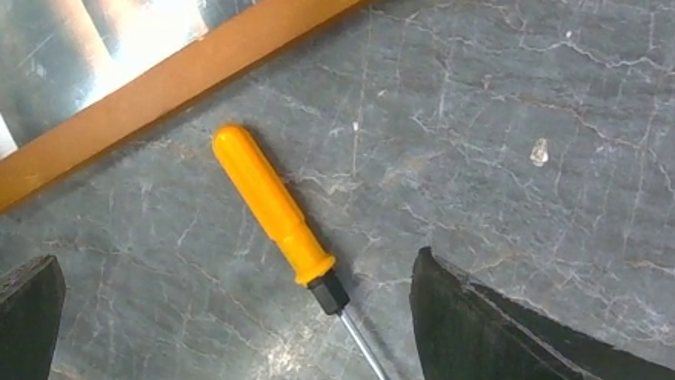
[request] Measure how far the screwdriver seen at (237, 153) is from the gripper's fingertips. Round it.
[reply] 13 centimetres.
